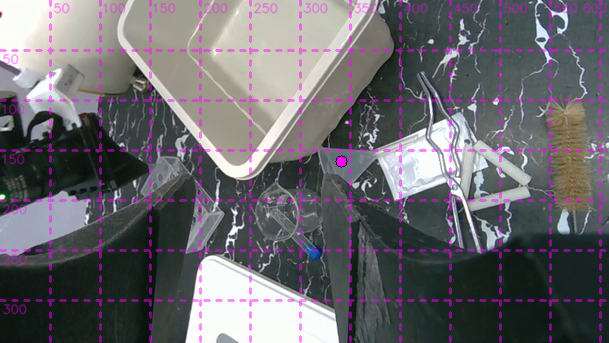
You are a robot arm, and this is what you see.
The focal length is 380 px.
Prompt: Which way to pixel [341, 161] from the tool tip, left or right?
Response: Right.

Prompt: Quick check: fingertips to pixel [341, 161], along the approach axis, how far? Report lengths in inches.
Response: Roughly 6.2 inches.

